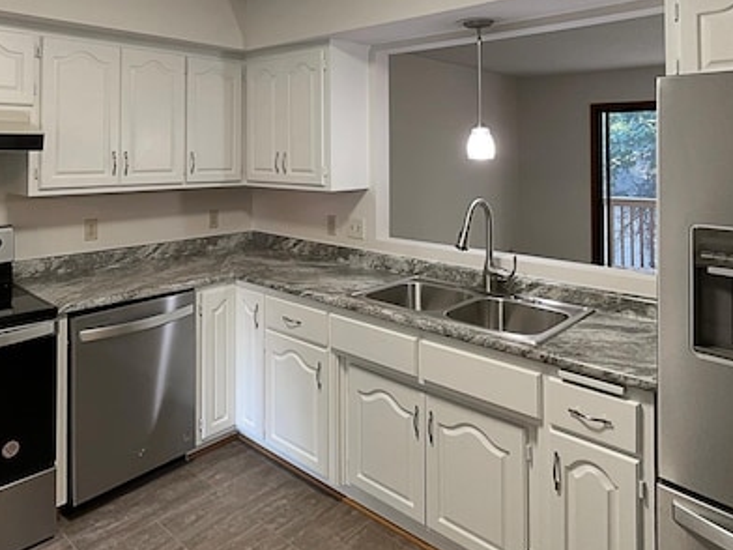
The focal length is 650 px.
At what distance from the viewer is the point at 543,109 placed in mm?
6475

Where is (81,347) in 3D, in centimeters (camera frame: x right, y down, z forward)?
(-117, 29, 256)

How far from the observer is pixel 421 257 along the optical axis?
3.27 m

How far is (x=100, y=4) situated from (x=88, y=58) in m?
0.24

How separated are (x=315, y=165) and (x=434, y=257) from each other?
75 centimetres

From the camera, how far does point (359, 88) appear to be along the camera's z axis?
3.36 meters

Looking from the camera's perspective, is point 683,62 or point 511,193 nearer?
point 683,62

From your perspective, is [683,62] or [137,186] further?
[137,186]

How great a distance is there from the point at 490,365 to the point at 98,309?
1.60 metres

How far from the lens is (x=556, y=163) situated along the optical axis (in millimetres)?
6402

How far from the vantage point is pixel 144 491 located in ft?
9.54

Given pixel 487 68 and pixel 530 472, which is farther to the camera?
pixel 487 68

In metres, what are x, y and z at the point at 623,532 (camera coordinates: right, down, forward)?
(0.72, 0.73, 1.90)

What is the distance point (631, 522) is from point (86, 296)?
215cm

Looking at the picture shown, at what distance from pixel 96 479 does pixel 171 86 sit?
193cm

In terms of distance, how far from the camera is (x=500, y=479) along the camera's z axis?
2234 millimetres

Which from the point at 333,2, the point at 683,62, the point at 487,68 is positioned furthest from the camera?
the point at 487,68

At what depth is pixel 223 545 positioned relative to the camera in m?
2.54

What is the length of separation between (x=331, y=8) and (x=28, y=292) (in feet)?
6.08

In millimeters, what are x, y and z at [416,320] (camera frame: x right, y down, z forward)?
(174, 169, 2399)

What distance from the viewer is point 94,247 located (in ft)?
10.8

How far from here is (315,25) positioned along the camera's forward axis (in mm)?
3103

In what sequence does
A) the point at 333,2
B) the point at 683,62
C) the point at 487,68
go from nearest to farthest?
the point at 683,62
the point at 333,2
the point at 487,68
